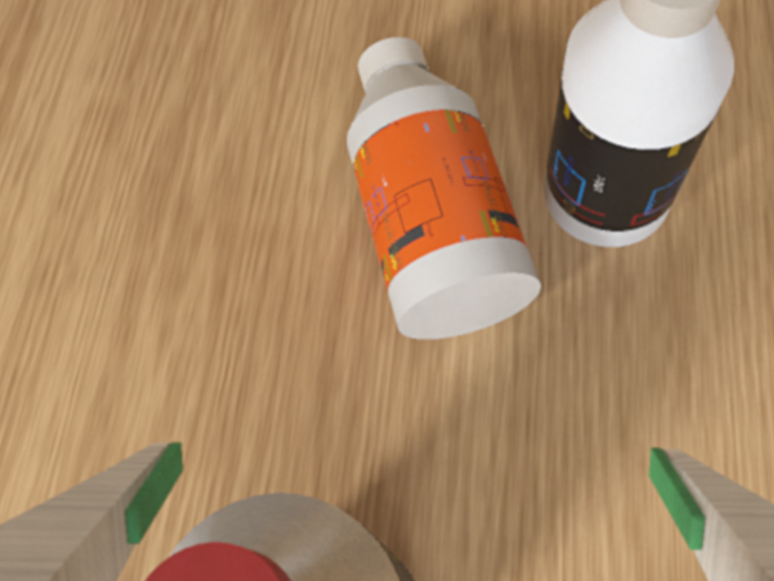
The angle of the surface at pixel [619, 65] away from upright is 30 degrees.
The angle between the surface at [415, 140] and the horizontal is 7 degrees.
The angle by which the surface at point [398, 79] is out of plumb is 57 degrees.
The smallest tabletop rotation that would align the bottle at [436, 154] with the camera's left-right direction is 76 degrees.
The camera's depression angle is 67 degrees.
